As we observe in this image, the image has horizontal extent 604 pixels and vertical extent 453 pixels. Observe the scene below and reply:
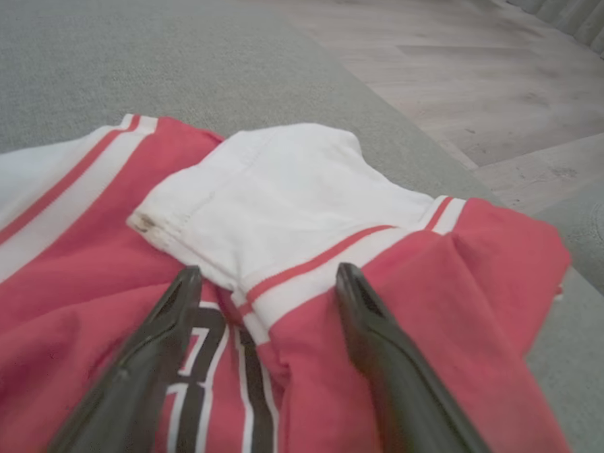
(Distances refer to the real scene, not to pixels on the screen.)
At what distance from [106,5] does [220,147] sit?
0.793 ft

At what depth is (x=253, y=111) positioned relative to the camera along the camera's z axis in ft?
0.72

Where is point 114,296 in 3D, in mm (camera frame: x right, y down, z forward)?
(-58, 22, 97)

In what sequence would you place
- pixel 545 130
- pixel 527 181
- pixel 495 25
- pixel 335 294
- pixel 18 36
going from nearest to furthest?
pixel 335 294, pixel 18 36, pixel 527 181, pixel 545 130, pixel 495 25

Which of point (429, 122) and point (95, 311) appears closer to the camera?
point (95, 311)

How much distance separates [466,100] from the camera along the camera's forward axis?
1.35 m

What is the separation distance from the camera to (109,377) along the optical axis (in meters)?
0.06

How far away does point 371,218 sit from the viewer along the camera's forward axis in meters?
0.16

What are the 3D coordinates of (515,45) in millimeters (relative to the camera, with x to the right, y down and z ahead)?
(1234, -1051, 2100)

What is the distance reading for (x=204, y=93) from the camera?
21.9 cm

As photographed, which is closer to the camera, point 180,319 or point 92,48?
point 180,319

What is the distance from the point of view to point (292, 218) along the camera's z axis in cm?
14.0

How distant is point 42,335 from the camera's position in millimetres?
77

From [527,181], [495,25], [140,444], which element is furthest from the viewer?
[495,25]

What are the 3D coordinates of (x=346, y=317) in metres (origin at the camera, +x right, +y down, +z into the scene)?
(0.012, 0.025, 0.091)

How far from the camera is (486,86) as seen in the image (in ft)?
4.93

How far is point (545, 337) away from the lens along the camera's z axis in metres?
0.17

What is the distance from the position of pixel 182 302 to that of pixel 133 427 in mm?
34

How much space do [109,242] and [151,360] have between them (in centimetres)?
6.1

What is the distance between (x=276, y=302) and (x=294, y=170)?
80 mm

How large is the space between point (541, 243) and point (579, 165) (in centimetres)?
141.7

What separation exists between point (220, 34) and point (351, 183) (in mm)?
216

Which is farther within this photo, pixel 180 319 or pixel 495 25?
pixel 495 25
